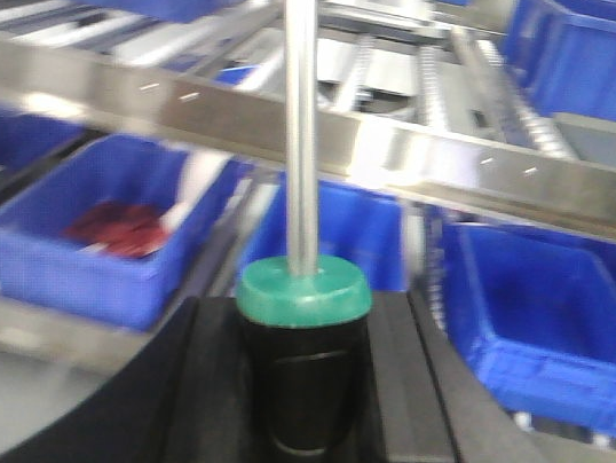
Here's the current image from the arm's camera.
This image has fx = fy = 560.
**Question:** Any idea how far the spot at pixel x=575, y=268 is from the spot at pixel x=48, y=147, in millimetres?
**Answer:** 1345 millimeters

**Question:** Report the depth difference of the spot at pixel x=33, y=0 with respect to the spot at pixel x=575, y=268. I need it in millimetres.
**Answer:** -172 millimeters

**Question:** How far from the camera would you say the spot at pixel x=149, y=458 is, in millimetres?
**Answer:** 70 millimeters

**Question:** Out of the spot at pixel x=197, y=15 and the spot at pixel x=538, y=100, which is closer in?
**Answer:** The spot at pixel x=538, y=100

